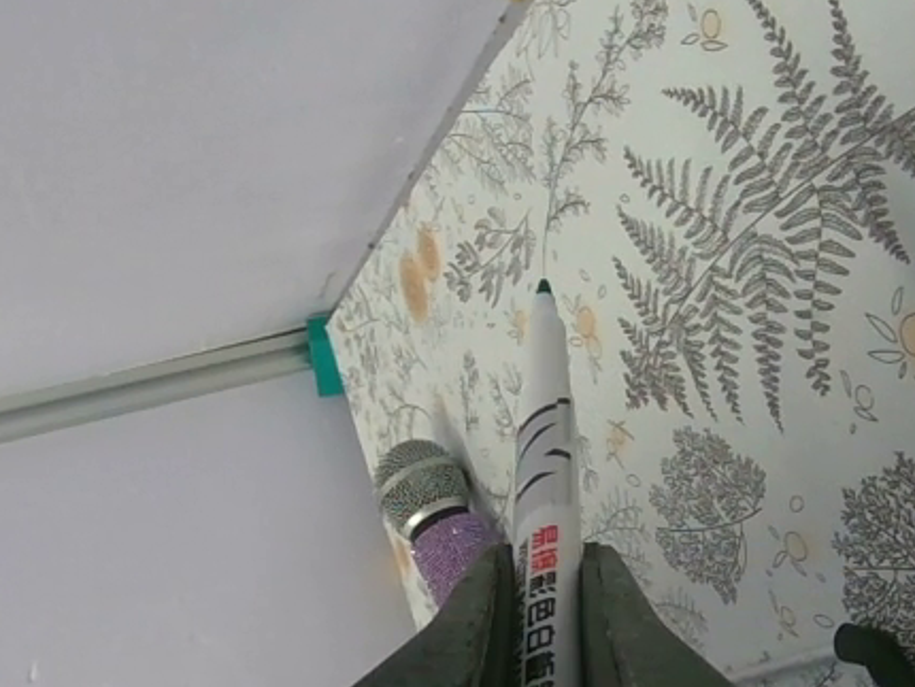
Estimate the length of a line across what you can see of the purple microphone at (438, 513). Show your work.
True size: about 4.1 cm
Edges: (401, 535), (469, 495)
Size in pixels = sqrt((469 - 401)^2 + (535 - 495)^2) = 79 px
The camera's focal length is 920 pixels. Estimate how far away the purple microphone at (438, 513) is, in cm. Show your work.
Distance from the camera = focal length * true size / size in pixels = 920 * 4.1 / 79 = 47.7 cm
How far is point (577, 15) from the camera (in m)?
0.293
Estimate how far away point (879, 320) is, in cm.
21.5
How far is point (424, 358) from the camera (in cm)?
52.1
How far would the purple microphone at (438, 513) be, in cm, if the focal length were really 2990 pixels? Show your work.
Distance from the camera = focal length * true size / size in pixels = 2990 * 4.1 / 79 = 155.2 cm
